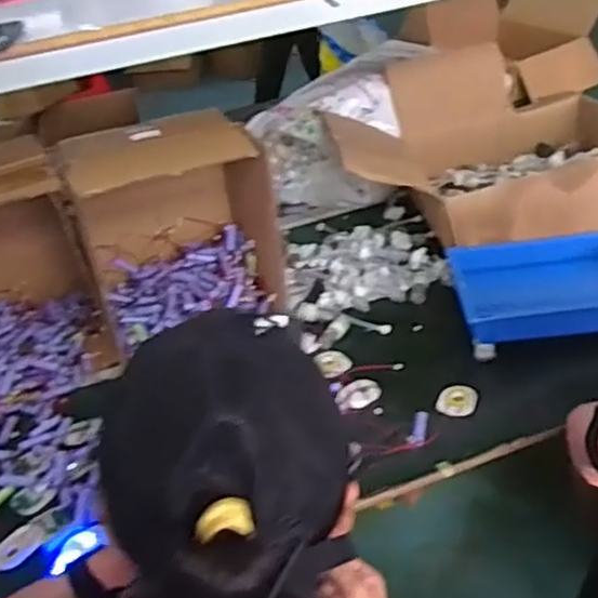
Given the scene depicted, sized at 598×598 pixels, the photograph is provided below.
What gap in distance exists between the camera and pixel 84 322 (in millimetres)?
1345

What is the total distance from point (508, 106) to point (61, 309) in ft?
3.28

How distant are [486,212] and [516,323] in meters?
0.24

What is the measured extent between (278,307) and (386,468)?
385 mm

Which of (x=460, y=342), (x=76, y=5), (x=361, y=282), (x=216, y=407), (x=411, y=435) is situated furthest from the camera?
(x=76, y=5)

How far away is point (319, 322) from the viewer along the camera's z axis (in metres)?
1.23

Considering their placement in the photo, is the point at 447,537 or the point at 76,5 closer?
the point at 76,5

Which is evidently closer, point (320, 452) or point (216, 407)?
point (216, 407)

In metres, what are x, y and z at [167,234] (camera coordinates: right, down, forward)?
(-0.246, -0.122, 1.378)

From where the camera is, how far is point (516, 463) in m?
1.63

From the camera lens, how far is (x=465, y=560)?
1.60 m

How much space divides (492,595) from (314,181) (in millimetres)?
937

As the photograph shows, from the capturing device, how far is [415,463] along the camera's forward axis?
1000mm

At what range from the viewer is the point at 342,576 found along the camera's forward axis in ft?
2.58

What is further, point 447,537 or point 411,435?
point 447,537

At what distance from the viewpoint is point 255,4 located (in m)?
1.08

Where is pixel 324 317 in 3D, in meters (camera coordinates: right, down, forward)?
(0.045, 0.030, 1.264)

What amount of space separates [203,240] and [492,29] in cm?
130.7

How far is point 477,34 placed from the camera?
7.135 feet

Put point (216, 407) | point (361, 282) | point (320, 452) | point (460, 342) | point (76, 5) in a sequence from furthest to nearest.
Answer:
point (76, 5) > point (361, 282) > point (460, 342) > point (320, 452) > point (216, 407)

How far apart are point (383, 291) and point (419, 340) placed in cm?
13.9

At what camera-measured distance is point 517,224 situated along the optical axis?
1.26 metres

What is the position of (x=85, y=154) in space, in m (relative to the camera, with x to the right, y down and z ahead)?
(-0.335, -0.230, 1.161)
